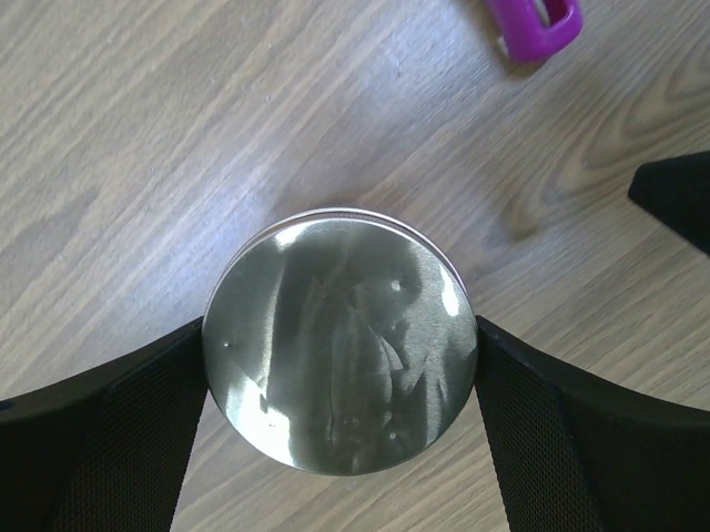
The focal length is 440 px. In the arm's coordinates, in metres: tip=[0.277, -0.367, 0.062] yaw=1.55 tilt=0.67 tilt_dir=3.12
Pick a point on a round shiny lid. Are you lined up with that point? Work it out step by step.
Round shiny lid: pixel (338, 333)
Spot straight below the gripper: (339, 325)
Gap right in the picture ≈ 0.001 m
Gap up in the picture ≈ 0.007 m
Picture right, in the arm's axes = (cos(yaw), sin(yaw)) = (cos(1.55), sin(1.55)) = (0.021, 1.000)
Picture up, in the arm's axes = (-sin(yaw), cos(yaw)) = (-1.000, 0.021)
Move = gap right × picture right + gap up × picture up = 0.001 × (0.021, 1.000) + 0.007 × (-1.000, 0.021) = (-0.007, 0.001) m
Target = tip + move = (0.277, -0.367) + (-0.007, 0.001) = (0.270, -0.366) m
Distance to move = √((-0.007)² + 0.001²) = 0.007 m
Lined up (within 0.02 m)? 0.007 < 0.02, so yes
